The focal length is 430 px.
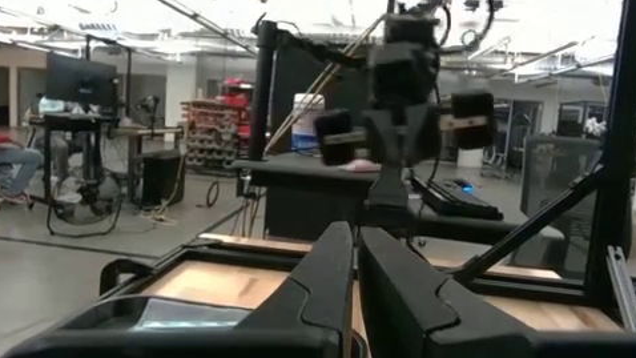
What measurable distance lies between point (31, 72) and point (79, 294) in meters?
4.047

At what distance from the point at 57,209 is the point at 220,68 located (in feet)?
8.376

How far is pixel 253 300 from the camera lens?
682mm

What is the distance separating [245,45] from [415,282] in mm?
5451

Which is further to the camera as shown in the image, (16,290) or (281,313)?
(16,290)

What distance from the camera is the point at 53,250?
3003 millimetres

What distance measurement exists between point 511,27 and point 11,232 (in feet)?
16.725

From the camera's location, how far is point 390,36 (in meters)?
0.504

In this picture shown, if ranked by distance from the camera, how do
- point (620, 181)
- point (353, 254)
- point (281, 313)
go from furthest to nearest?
point (620, 181)
point (353, 254)
point (281, 313)

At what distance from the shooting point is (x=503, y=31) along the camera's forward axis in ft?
15.251

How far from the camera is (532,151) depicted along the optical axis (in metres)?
2.427

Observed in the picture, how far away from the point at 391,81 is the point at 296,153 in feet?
3.502

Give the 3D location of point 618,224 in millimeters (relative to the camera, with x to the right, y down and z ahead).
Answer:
(524, 79, 750)

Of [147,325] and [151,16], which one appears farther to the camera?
[151,16]

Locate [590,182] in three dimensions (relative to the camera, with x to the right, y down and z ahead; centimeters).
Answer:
(47.0, 0.7, 74.1)

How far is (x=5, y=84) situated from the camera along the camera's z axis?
5140mm

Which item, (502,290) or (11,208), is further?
(11,208)

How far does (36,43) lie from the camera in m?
5.143

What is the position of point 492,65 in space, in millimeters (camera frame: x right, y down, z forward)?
(1942, -1257, 4737)

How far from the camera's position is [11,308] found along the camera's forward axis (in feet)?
7.180

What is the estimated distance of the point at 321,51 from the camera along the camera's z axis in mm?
1392

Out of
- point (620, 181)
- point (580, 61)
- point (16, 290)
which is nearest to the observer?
point (620, 181)

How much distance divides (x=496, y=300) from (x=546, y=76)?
180.62 inches
